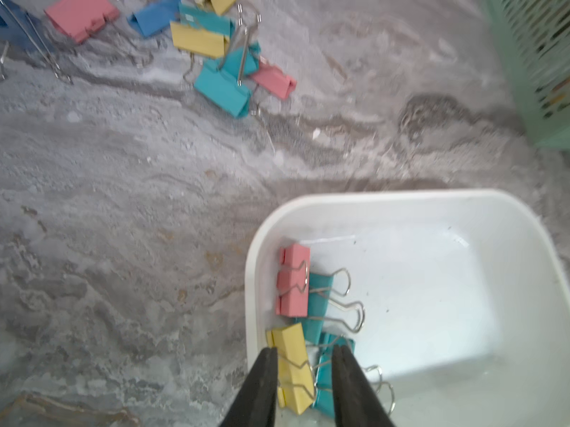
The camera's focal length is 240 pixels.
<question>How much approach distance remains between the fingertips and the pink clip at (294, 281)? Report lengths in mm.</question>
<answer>72 millimetres.</answer>
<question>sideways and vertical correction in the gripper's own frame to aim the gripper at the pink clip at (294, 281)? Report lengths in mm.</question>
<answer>Left: 8 millimetres; down: 28 millimetres.</answer>
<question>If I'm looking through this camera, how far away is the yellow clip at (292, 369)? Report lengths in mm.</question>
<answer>159 millimetres.</answer>
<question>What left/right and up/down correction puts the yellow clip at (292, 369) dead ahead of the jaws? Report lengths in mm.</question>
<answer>Left: 8 millimetres; down: 68 millimetres.</answer>
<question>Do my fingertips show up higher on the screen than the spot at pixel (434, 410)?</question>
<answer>Yes.</answer>
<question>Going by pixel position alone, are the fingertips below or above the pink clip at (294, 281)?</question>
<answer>Below.</answer>
